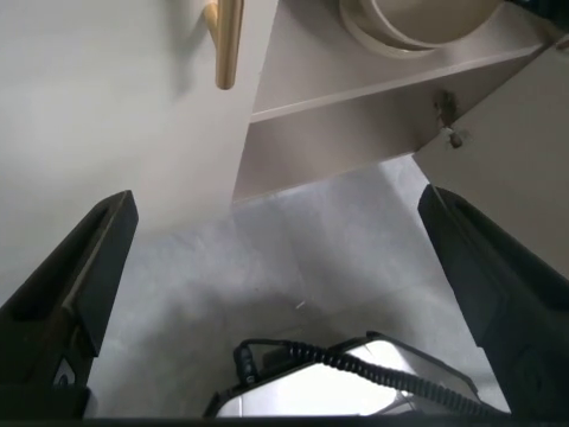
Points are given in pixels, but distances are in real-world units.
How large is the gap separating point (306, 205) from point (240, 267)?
185mm

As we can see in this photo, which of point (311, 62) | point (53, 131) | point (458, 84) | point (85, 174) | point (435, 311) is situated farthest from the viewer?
point (435, 311)

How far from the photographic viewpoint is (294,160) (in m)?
0.672

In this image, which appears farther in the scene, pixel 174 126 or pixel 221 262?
pixel 221 262

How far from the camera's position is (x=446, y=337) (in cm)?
78.4

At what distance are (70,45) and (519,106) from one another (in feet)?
1.785

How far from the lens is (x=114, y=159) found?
0.291 meters

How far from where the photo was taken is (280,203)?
0.782 meters

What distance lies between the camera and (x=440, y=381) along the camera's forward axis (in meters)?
0.530

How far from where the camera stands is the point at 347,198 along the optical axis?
2.672ft

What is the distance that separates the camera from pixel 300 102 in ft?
1.251

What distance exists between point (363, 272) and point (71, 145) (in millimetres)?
634

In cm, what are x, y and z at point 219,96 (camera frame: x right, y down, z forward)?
(-4.6, -8.3, 27.0)

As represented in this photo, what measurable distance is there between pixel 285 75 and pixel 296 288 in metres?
0.458

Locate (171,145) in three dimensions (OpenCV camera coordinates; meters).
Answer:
(-0.093, -0.056, 0.309)

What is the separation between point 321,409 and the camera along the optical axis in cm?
48.9

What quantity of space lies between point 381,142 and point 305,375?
432mm

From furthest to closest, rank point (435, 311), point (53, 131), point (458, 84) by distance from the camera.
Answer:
point (435, 311) → point (458, 84) → point (53, 131)

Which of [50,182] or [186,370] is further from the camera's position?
[186,370]

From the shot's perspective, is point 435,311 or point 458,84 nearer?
point 458,84

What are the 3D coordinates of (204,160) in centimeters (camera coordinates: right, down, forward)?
(-8.0, -5.2, 37.5)

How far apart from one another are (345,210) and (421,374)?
0.363 m

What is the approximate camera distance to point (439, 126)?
2.148 ft
